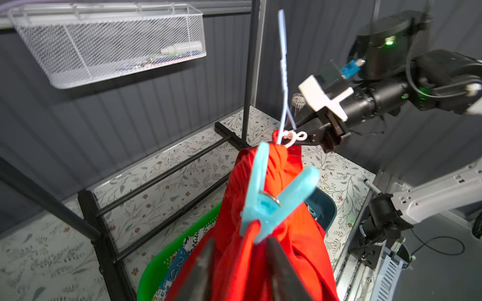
Input: Hey, is the red fabric at (241,281) within 11 mm of your fingertips right now?
Output: Nope.
Input: What translation, sideways and vertical only, points the jaws at the green basket at (154,273) (mm)? Number only. Count right and down as positive.
Output: (-185, 297)
Input: Robot self-check: advance 100 mm in gripper direction; still short of the green basket at (154,273)?
Output: Yep.
